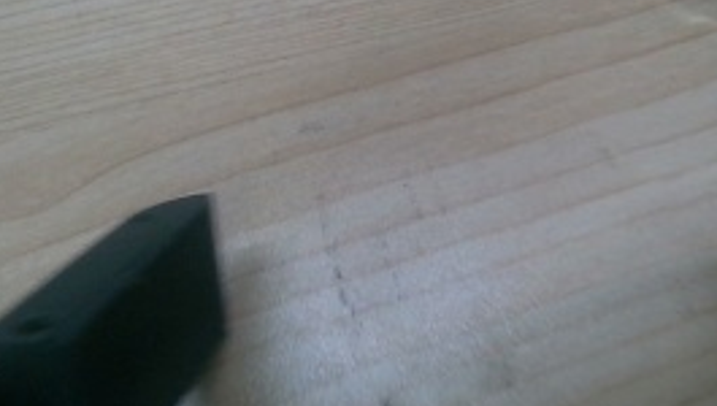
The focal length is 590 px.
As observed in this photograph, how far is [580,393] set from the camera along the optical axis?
0.308ft

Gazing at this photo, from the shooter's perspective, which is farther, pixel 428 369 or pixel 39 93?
pixel 39 93

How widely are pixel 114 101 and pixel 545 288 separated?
93 mm

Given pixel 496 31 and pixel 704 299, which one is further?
pixel 496 31

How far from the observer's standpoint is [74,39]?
0.435 feet

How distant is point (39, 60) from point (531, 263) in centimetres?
11.0

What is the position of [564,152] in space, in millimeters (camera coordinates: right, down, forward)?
(40, -10, 110)

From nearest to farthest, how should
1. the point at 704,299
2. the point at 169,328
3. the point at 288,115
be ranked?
the point at 169,328 < the point at 704,299 < the point at 288,115

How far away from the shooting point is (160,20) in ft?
0.43

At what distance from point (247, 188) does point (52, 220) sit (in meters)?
0.04

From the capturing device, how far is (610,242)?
10.3 cm

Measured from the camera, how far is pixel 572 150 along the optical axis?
0.362 ft

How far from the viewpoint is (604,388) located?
0.09 metres

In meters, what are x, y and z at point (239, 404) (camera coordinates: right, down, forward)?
(-0.019, 0.033, 0.099)

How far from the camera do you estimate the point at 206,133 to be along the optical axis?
0.12 m

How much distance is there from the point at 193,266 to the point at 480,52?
0.241 ft

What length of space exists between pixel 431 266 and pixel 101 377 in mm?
57

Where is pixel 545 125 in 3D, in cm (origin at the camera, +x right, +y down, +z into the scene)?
(3.7, -1.5, 11.3)

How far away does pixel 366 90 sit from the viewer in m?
0.12

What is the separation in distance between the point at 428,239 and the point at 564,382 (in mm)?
34

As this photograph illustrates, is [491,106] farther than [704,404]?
Yes

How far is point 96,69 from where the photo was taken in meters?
0.13

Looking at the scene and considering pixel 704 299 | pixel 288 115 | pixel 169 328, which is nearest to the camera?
pixel 169 328
